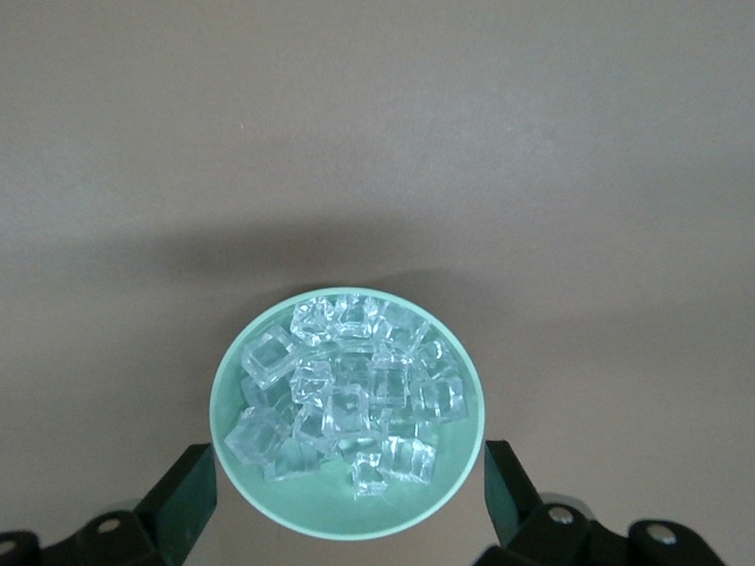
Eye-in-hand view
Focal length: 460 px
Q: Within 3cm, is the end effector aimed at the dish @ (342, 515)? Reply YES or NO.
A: NO
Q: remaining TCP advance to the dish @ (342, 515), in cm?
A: 7.4cm
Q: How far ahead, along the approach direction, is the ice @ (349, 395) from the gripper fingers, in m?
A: 0.076m
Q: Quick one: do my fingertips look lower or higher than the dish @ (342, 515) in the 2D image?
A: higher
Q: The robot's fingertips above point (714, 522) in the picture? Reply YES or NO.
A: YES
